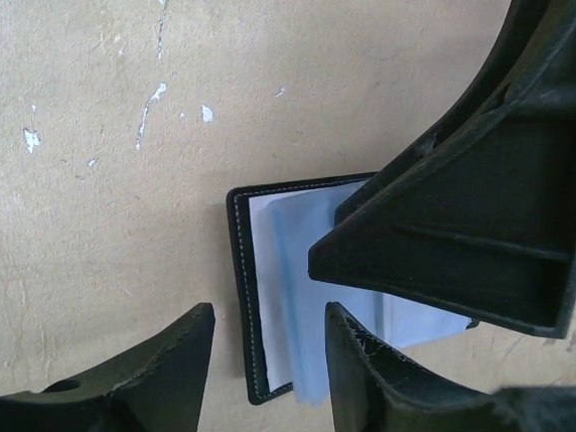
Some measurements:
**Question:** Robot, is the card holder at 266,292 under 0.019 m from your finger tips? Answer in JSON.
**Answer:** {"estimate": false}

